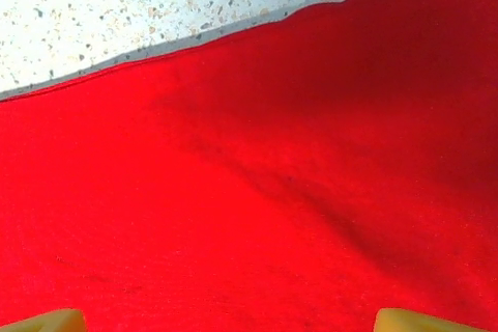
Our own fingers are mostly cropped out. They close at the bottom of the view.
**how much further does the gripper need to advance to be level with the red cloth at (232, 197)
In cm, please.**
7.4

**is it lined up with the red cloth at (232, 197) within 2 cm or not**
yes

